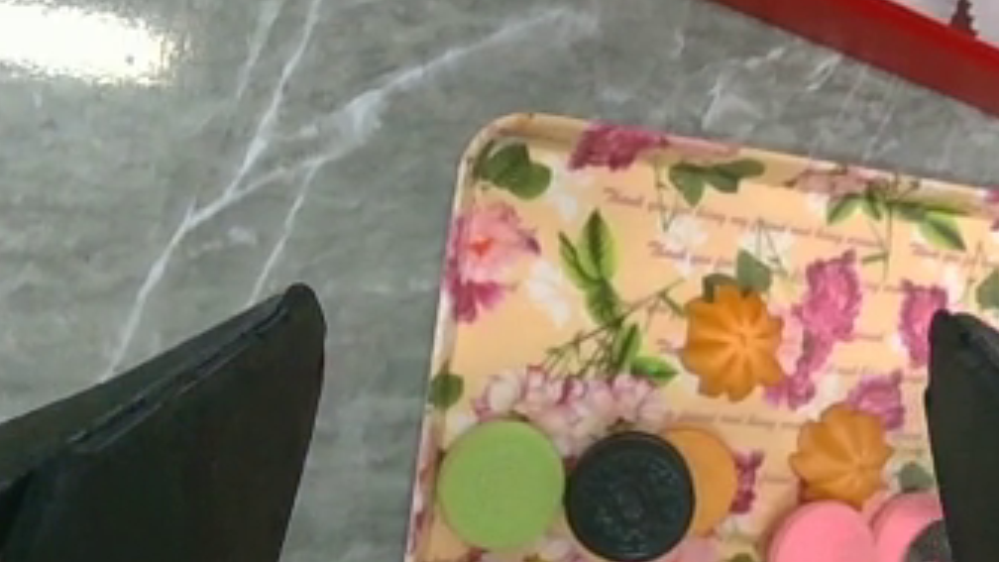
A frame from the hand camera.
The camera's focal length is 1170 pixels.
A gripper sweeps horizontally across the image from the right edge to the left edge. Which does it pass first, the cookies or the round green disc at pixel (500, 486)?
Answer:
The cookies.
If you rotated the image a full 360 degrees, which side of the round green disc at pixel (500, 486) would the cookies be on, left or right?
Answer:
Right.
